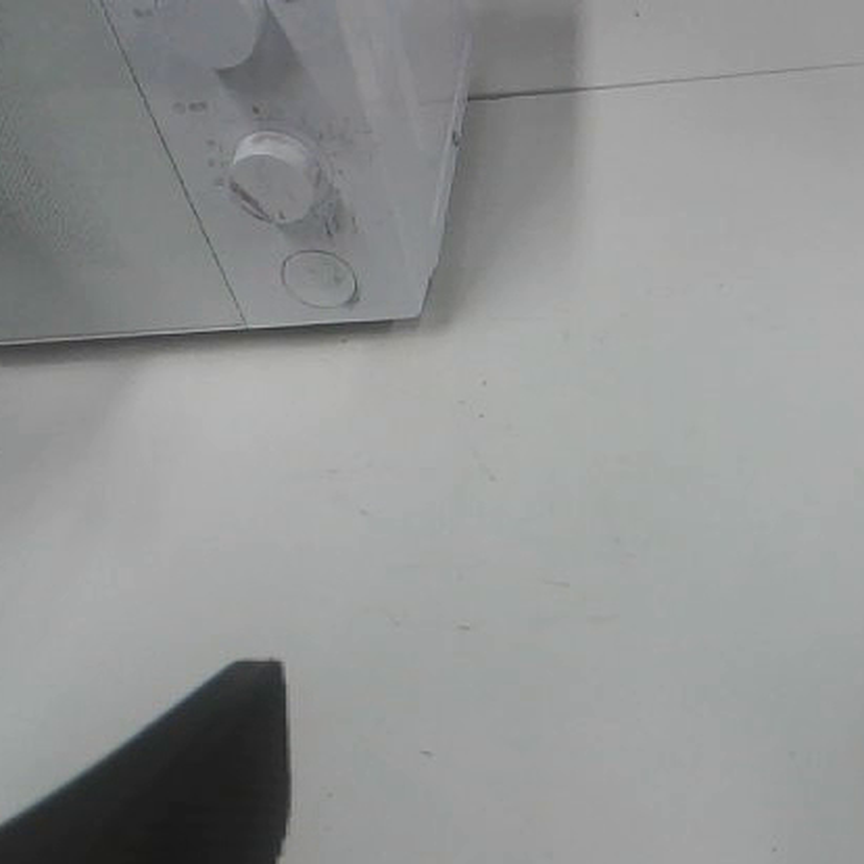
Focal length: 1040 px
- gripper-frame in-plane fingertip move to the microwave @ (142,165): Left: 19.1 centimeters; up: 2.8 centimeters
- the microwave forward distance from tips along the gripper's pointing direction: 39.0 centimeters
